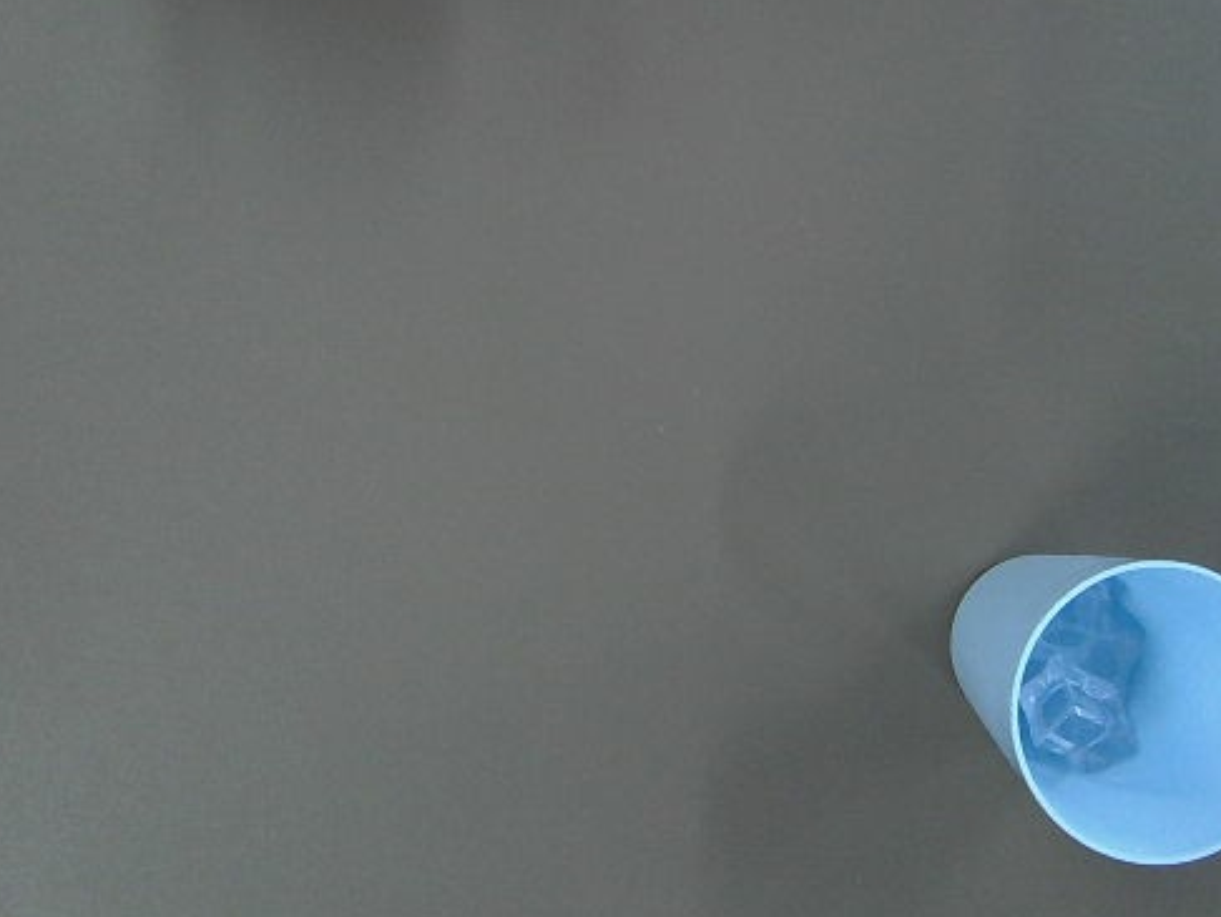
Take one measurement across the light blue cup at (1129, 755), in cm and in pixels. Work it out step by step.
True size: about 8.8 cm
Opposite edges: (1129, 561), (1129, 862)
Size in the image = 862 - 561 = 301 px
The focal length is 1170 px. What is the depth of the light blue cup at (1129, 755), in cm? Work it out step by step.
Depth = focal length * true size / size in the image = 1170 * 8.8 / 301 = 34.2 cm
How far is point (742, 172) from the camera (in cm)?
38.0
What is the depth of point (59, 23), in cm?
36.9
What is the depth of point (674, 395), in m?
0.38
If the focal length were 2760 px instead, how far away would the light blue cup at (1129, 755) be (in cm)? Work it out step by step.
Depth = focal length * true size / size in the image = 2760 * 8.8 / 301 = 80.7 cm
